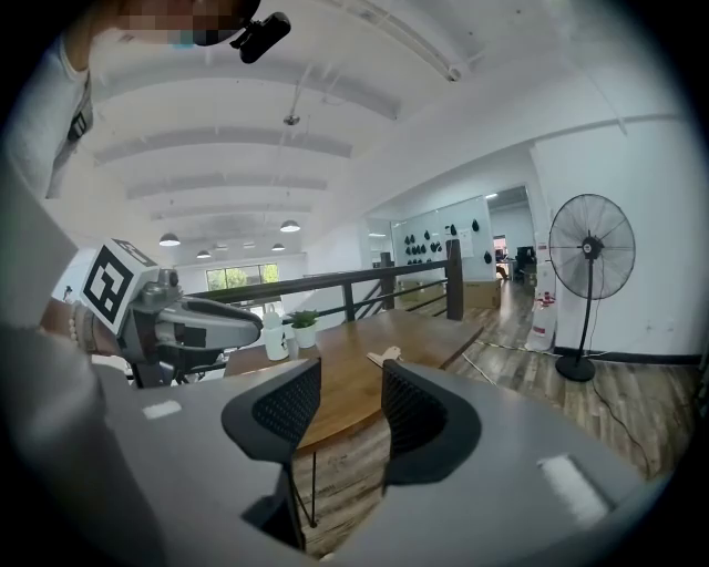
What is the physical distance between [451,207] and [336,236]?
3112 millimetres

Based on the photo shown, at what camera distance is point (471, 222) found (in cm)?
311.1

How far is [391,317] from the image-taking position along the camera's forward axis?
0.965 m

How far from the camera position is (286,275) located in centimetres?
604.2

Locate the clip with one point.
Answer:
(386,356)

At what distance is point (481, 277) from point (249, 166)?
5702mm

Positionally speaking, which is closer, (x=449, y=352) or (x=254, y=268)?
(x=449, y=352)

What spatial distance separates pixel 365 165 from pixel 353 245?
179.7 cm

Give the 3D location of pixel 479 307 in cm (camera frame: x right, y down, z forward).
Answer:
(263.6, 54.5, 294.9)

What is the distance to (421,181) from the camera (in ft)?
6.749

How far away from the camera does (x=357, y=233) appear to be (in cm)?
398.5

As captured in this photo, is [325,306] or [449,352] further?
[325,306]

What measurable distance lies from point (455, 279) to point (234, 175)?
4.973 meters

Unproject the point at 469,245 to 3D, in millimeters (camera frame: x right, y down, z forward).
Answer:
(2625, -793, 3246)

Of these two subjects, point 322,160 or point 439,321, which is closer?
point 439,321

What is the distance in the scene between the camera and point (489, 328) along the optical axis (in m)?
1.964

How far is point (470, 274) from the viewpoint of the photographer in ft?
10.847

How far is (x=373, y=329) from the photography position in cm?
81.8
